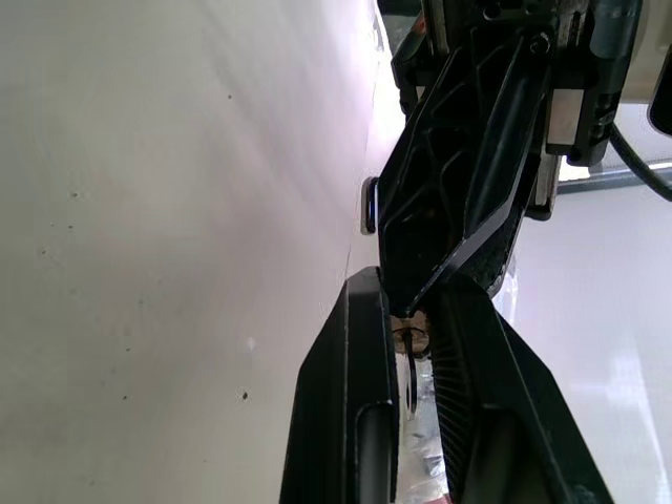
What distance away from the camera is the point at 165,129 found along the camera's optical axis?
163mm

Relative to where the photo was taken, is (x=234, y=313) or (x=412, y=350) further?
(x=234, y=313)

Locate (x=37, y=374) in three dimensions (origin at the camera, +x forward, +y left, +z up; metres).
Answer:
(0.108, 0.078, -0.033)

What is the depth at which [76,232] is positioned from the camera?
4.84 inches

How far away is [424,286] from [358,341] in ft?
0.067

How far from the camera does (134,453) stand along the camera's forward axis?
0.133 m

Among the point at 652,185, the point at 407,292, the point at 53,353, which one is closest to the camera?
the point at 407,292

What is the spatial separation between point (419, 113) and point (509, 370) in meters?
0.064

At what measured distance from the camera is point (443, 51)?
11.2 centimetres

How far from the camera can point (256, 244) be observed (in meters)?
0.216

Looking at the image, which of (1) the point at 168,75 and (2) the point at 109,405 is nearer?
(2) the point at 109,405

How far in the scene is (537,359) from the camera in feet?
0.218

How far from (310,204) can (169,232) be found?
13.7cm

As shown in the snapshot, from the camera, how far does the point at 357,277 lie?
8.7cm

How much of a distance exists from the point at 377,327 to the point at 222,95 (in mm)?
171

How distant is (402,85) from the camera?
124 mm

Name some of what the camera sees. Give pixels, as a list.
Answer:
- key (408, 381)

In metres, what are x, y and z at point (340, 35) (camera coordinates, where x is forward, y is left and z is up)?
(0.400, -0.009, 0.210)
